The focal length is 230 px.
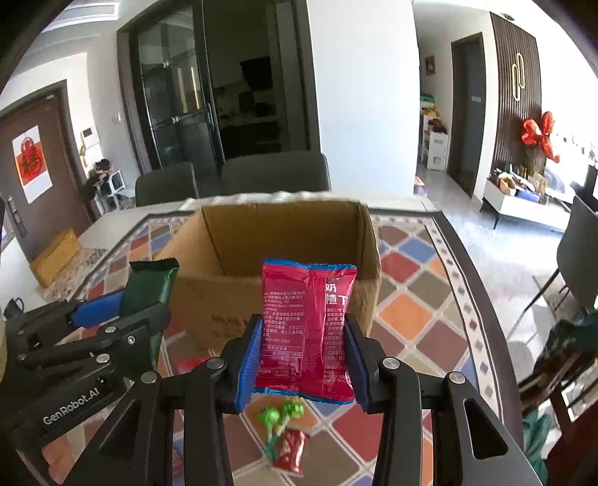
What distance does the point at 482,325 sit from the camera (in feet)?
0.871

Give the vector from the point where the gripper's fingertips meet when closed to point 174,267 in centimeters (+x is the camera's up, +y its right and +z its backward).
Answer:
(3.0, -8.8, -1.1)

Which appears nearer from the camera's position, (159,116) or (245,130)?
(159,116)

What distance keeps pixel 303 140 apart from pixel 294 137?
8.6cm

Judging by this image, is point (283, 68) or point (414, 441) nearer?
point (414, 441)

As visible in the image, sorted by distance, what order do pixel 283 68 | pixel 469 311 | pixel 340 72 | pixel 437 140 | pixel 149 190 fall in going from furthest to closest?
1. pixel 437 140
2. pixel 283 68
3. pixel 340 72
4. pixel 149 190
5. pixel 469 311

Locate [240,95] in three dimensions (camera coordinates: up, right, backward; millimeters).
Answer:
(2482, -947, -2792)

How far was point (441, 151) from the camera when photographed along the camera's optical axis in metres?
2.689

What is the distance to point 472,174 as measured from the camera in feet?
6.992

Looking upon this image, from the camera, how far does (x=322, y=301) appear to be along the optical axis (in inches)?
4.34

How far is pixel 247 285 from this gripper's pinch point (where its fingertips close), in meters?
0.070

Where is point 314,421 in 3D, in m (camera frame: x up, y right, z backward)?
(-0.183, 0.014, -0.210)

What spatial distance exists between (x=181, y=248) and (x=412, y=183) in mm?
1418

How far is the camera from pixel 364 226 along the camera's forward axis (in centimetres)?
26.2

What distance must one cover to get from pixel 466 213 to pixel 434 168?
4.557ft

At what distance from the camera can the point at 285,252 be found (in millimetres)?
337

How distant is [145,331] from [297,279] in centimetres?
9.2

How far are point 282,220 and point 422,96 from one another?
4029 millimetres

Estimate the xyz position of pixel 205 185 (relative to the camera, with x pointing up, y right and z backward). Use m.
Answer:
(0.579, -0.783, -1.675)

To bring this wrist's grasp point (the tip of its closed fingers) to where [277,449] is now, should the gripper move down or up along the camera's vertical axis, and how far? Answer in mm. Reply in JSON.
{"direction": "down", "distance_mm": 165}

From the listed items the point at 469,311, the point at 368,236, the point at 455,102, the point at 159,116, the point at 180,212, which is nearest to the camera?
the point at 368,236

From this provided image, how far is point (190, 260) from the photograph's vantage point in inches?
11.18

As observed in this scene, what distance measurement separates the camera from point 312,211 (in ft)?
0.949

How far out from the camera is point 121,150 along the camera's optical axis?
4.607ft

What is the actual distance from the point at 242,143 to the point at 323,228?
11.208ft

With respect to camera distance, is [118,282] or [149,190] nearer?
[118,282]

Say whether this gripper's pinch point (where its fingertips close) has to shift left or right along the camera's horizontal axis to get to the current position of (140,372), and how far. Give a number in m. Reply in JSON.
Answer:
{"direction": "left", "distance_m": 0.099}
